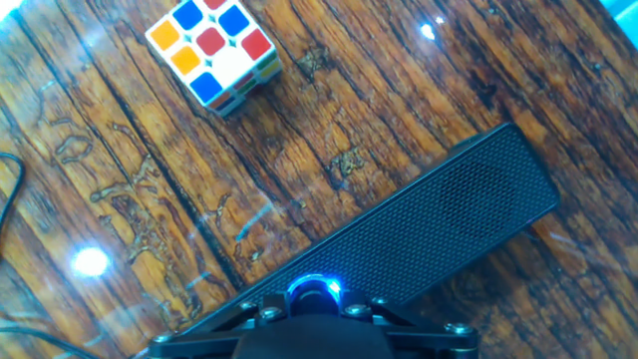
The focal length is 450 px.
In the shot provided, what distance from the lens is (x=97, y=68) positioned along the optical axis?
1.056ft

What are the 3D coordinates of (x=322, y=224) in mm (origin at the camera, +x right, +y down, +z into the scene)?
(0, 36, 325)

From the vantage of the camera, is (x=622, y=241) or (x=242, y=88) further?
(x=622, y=241)

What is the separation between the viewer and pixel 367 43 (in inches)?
12.67

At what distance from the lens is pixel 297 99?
32.3 centimetres

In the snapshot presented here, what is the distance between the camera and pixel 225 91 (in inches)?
10.65

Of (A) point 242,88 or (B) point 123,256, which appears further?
(B) point 123,256

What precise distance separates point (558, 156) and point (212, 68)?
246mm

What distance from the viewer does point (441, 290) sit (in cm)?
32.5

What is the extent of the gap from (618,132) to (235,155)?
0.275 meters

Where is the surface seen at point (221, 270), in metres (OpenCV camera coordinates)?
(-0.072, 0.069, 0.326)

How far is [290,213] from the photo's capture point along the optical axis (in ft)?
1.068

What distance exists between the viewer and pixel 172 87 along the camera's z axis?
322mm

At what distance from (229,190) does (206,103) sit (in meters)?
0.079

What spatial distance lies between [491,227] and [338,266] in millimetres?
94

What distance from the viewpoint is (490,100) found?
12.72 inches

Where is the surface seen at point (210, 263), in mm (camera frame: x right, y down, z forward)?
(-80, 64, 326)

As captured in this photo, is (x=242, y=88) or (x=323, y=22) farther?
(x=323, y=22)

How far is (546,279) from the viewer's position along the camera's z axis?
0.325 metres

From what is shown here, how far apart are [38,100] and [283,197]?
0.617 feet

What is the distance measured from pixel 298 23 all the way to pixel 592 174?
236 mm
